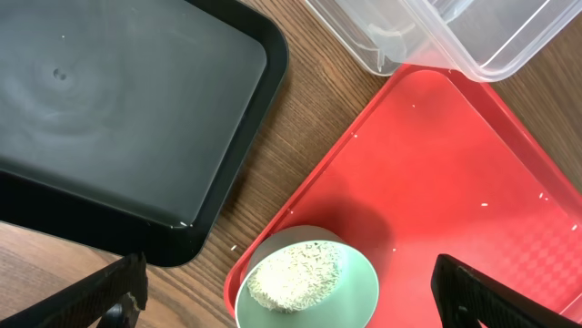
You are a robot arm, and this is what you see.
Less than 0.2 m between the lens and pixel (332, 306)? -> No.
Using depth, how far is pixel (46, 103) from pixel (479, 69)? In m, please. A rough figure will do. Tell me briefly. -> The distance of pixel (46, 103) from pixel (479, 69) is about 0.27 m.
Distance from pixel (165, 154) to pixel (305, 263)? In m, please. A rough figure will do. Tell me briefly. -> Going straight from pixel (305, 263) to pixel (165, 154) covers 0.15 m.
Taking depth into account, what's the distance between pixel (412, 288) and pixel (332, 306)? In m, please. A rough figure will do. Tell me briefly. -> The actual distance between pixel (412, 288) and pixel (332, 306) is close to 0.10 m.
Along the viewing direction, how far away is pixel (165, 154)? In m, please. A rough figure will do. Tell me briefly. -> From the lens, pixel (165, 154) is about 0.23 m away.
